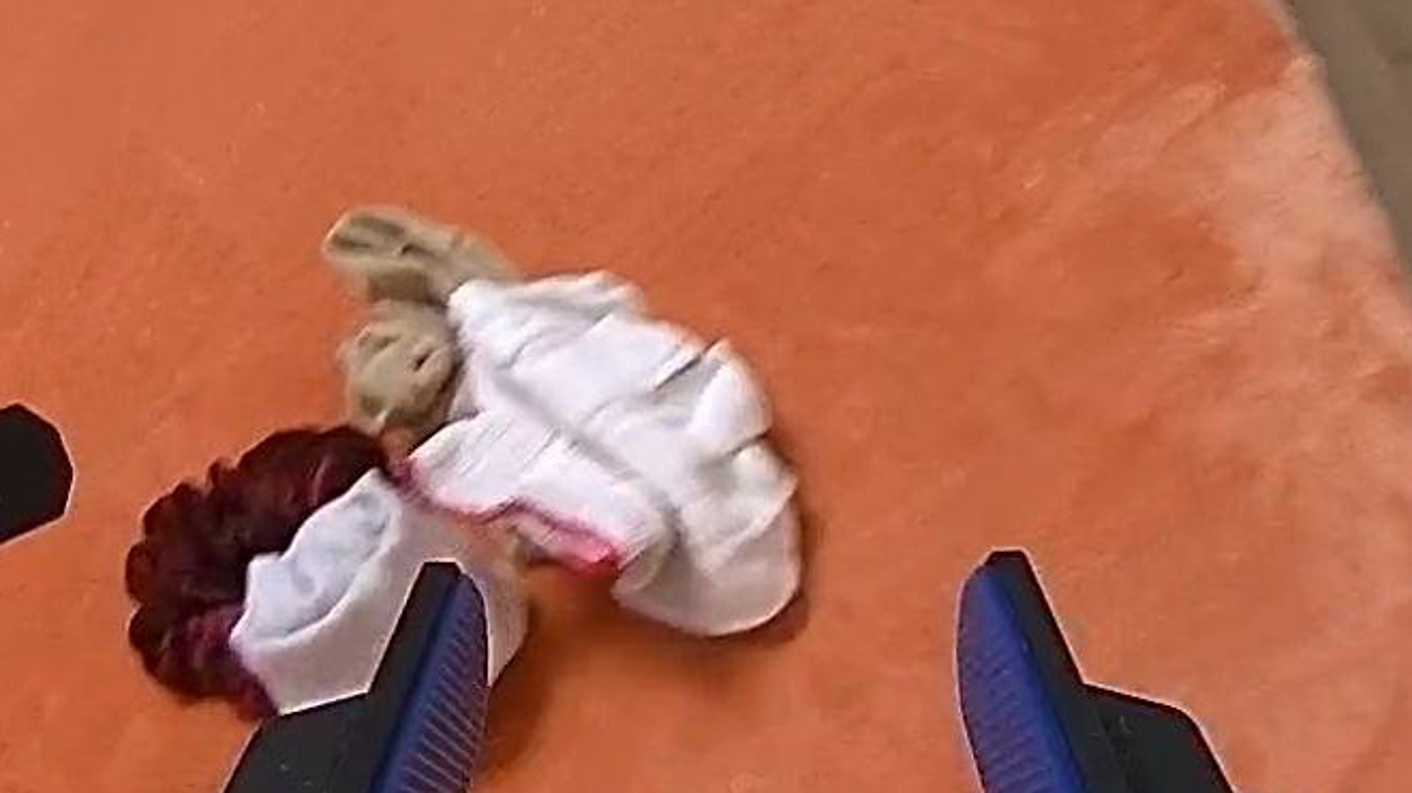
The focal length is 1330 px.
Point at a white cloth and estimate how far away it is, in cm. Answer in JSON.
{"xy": [610, 432], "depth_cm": 29.7}
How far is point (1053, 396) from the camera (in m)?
0.325
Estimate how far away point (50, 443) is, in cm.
18.5
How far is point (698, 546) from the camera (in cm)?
28.9
